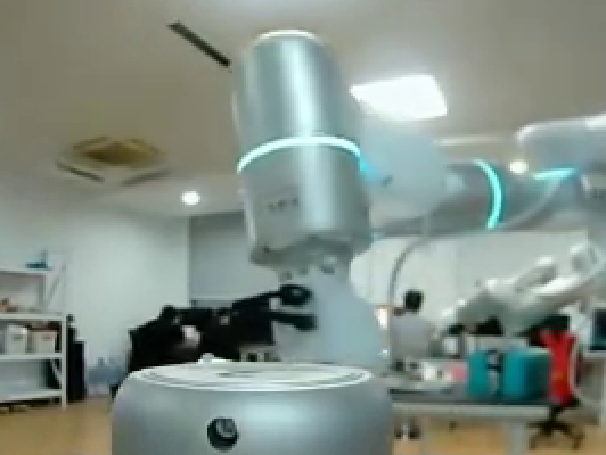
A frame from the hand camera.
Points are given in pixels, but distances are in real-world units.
The estimated distance from the point at (117, 162) to the point at (87, 305) is 1.82 m.
The point at (192, 78) sits 3.15 m from the camera.
The camera depth at the point at (87, 305) is 5.20 m.
From the viewpoint of this photo, the point at (213, 167) is 4.85 m away.
